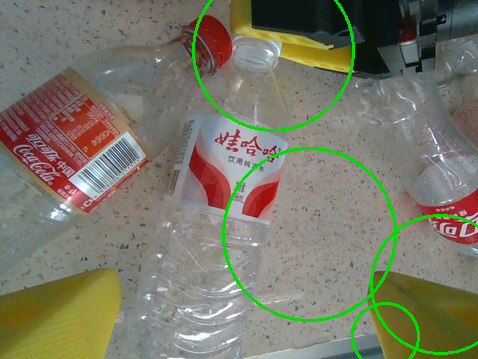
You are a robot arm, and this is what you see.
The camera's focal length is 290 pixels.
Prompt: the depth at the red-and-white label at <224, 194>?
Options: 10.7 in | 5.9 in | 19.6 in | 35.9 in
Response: 5.9 in

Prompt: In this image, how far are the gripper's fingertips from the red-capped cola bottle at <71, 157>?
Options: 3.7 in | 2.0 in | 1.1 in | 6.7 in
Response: 3.7 in

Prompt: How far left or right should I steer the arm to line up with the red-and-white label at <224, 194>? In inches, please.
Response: left: 0.4 in

